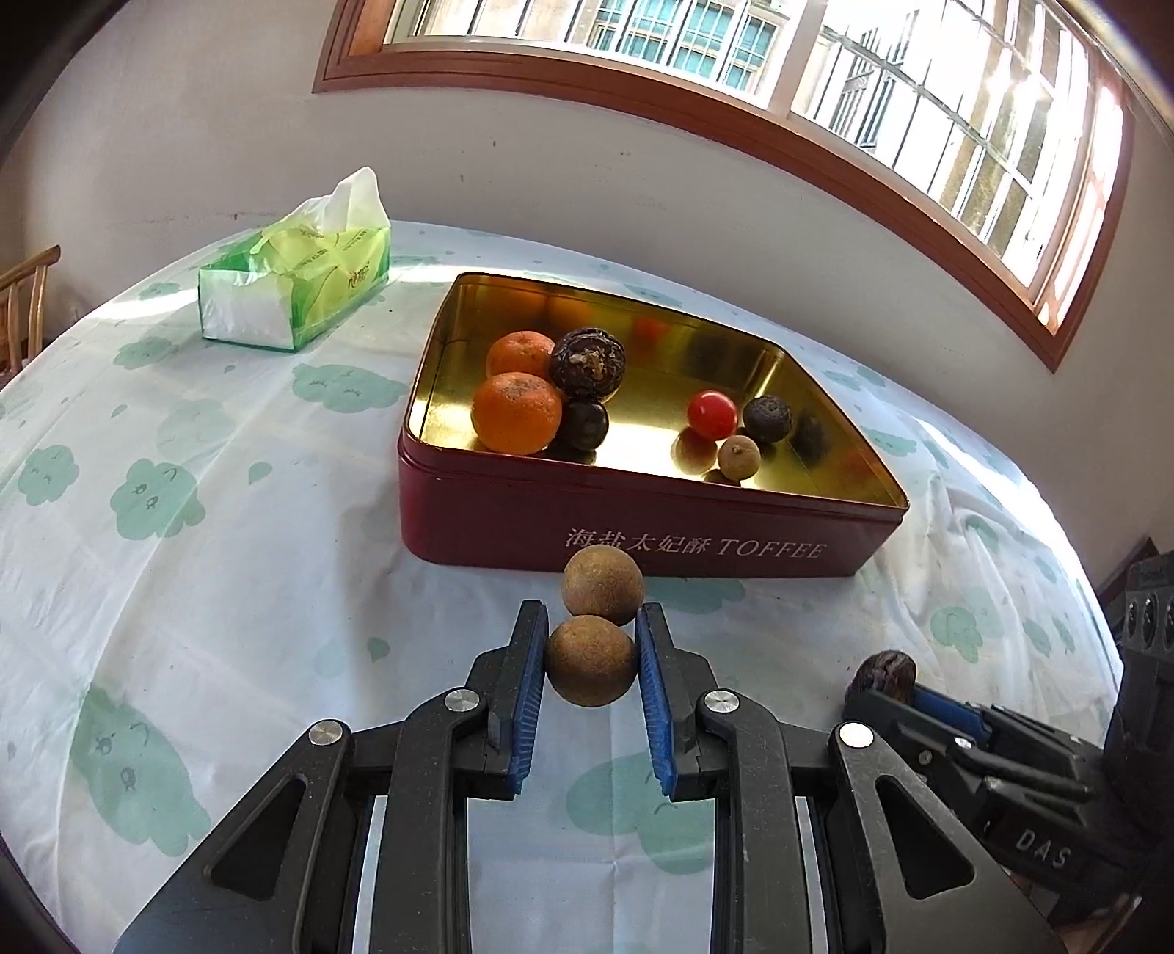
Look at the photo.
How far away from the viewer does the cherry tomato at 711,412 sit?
251 mm
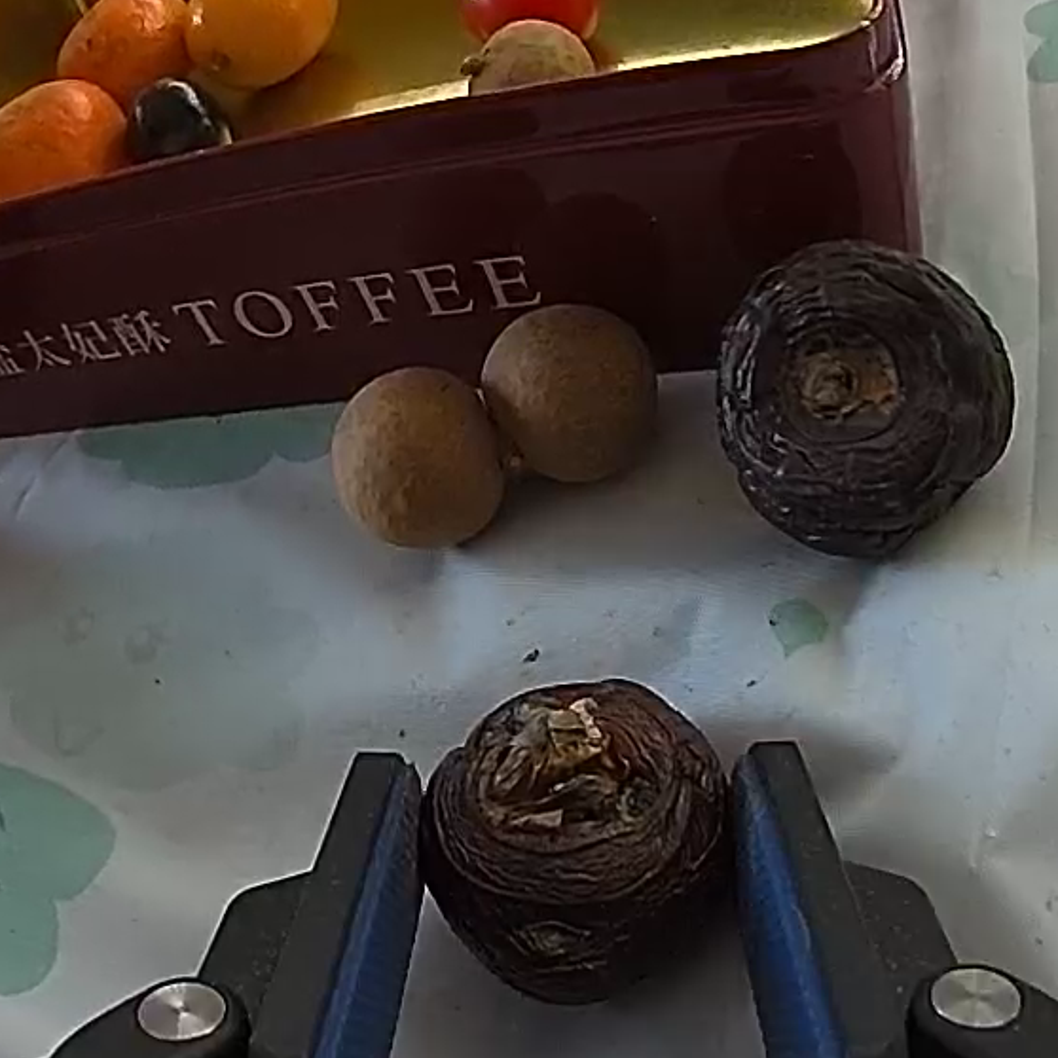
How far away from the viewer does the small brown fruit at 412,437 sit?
155 mm
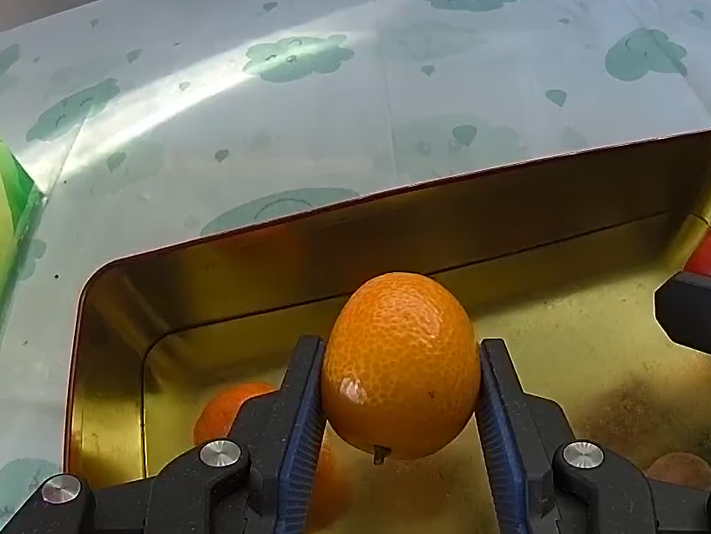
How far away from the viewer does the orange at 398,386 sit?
97 mm
